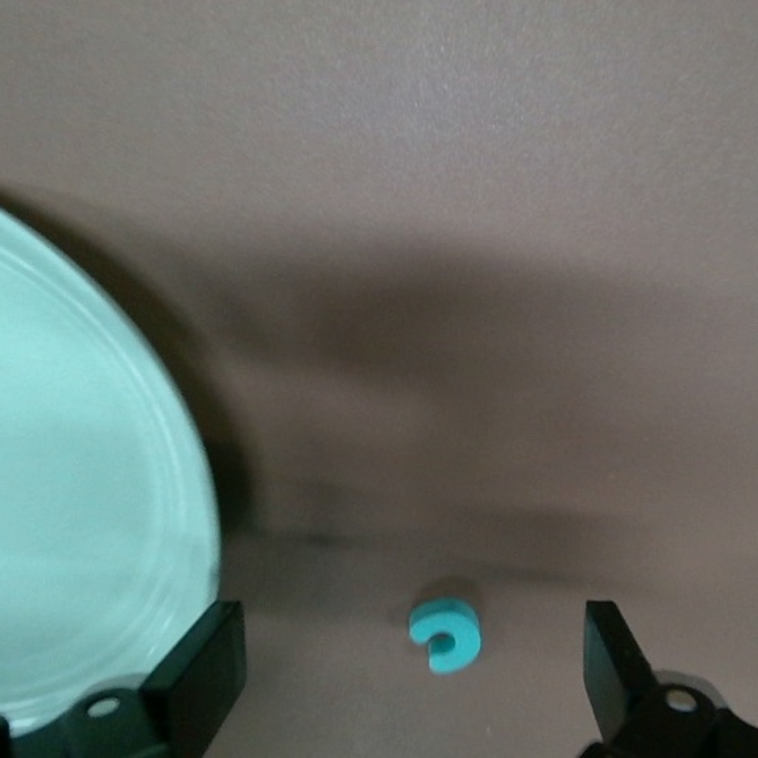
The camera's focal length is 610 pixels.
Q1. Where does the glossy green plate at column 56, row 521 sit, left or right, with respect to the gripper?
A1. left

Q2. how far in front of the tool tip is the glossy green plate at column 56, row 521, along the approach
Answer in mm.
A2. about 23 millimetres

